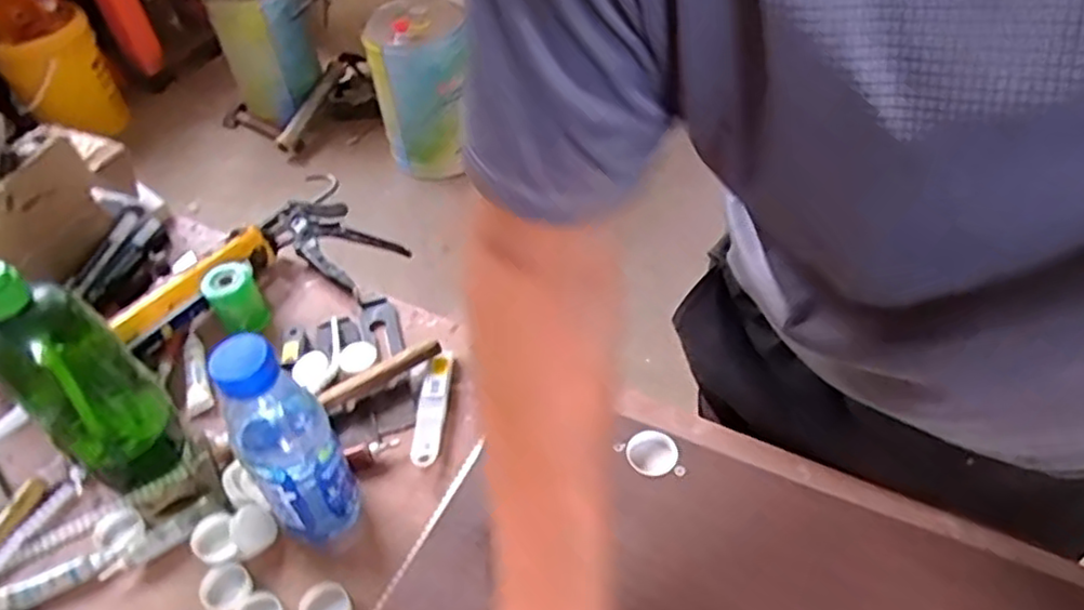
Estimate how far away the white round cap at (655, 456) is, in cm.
54.2
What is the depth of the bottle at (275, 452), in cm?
53.8
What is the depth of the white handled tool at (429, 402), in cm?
67.2
